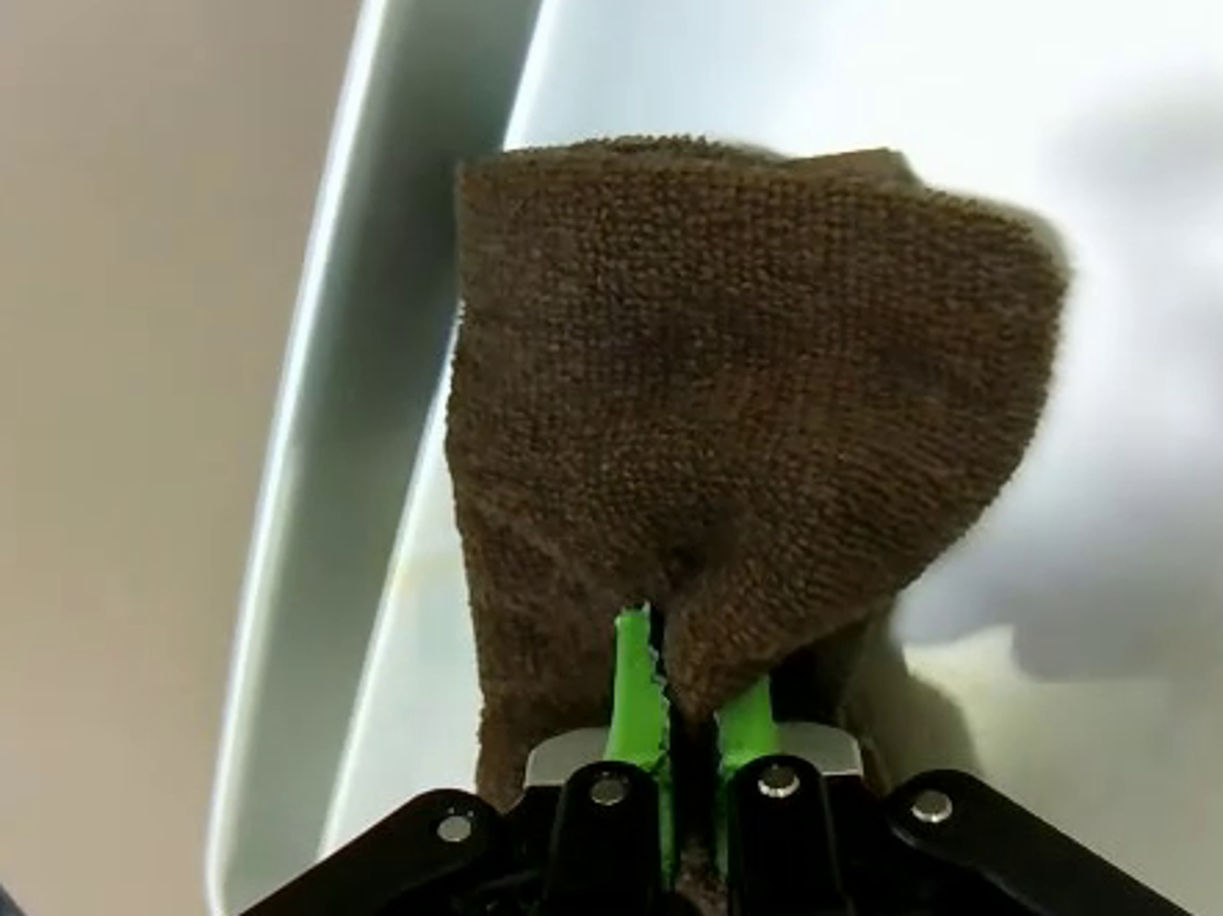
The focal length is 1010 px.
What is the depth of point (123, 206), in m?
0.223
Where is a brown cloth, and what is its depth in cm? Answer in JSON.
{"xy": [753, 377], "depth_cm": 12.3}
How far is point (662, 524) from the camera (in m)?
0.127
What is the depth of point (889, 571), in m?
0.116
